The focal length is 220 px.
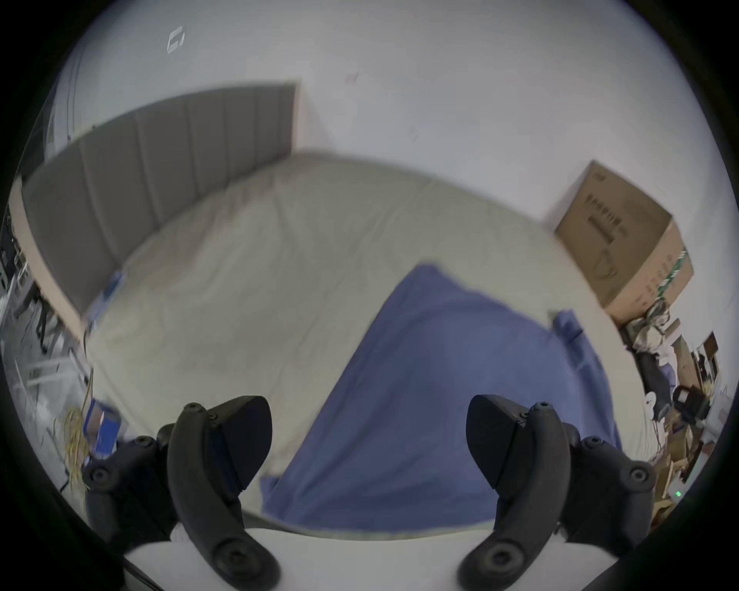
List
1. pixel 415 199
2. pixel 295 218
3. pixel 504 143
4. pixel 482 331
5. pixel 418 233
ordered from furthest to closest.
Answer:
pixel 504 143
pixel 415 199
pixel 418 233
pixel 295 218
pixel 482 331

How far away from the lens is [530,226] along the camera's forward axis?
0.804m

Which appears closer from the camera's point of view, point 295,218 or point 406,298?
point 406,298

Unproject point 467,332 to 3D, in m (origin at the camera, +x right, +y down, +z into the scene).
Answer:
(0.160, 0.059, 0.334)

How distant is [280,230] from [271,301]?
18.7cm

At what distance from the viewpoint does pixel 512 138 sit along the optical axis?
0.685 meters

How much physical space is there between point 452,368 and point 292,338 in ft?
0.754

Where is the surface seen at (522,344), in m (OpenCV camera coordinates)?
(0.277, 0.089, 0.330)

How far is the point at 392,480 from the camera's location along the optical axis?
0.184 meters

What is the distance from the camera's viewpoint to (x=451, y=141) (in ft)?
2.600

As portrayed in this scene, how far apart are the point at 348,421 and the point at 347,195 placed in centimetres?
55.5

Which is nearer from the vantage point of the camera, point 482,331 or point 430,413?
point 430,413

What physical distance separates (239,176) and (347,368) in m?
0.764

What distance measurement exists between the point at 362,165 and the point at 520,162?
2.496 feet

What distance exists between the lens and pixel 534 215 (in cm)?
91.4

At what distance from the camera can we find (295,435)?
20.6cm

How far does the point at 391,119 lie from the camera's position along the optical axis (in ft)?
2.566

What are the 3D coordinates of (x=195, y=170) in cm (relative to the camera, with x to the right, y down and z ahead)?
(-52.2, -37.7, 43.9)

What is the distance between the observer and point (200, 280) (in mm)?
312

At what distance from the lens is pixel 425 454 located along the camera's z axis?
20.7 cm

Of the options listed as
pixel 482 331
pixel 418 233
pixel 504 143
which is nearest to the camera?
pixel 482 331

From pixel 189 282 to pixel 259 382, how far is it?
0.237 m
